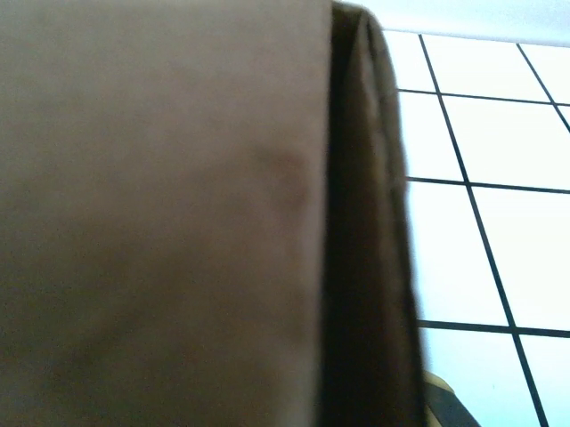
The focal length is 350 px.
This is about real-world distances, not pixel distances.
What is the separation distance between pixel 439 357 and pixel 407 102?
20.0 centimetres

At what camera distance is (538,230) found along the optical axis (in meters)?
0.219

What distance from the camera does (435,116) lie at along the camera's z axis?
0.915 ft

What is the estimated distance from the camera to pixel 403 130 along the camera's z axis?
10.48 inches

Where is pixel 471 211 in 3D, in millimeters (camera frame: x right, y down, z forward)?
(120, -4, 225)

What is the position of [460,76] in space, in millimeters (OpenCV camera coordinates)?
(158, -126, 312)

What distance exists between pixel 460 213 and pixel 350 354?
18.1 cm

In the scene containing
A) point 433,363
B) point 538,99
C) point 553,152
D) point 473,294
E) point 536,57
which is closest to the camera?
point 433,363

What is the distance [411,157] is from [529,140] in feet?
0.334

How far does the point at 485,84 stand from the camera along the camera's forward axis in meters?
0.308

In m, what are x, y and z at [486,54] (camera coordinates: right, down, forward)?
(0.195, -0.157, 0.336)

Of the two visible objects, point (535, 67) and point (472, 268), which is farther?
point (535, 67)

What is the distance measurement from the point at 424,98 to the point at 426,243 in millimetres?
144

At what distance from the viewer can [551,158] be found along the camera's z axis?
0.846 feet

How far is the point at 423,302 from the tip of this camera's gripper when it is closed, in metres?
0.119

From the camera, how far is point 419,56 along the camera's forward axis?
1.074 ft

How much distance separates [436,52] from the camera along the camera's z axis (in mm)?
333

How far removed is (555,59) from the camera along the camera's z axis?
0.339 meters

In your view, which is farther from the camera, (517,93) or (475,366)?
(517,93)

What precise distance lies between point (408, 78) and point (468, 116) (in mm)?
61

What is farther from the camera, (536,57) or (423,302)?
(536,57)

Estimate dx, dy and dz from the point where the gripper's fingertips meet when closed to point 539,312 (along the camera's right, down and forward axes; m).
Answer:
(0.135, 0.017, 0.095)

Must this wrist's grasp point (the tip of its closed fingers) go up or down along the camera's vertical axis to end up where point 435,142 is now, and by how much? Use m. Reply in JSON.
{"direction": "up", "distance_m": 0.090}

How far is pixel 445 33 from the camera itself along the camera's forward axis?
14.47 inches

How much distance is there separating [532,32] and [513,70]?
0.320 ft

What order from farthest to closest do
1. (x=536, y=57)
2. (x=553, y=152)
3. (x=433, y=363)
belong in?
(x=536, y=57) → (x=553, y=152) → (x=433, y=363)
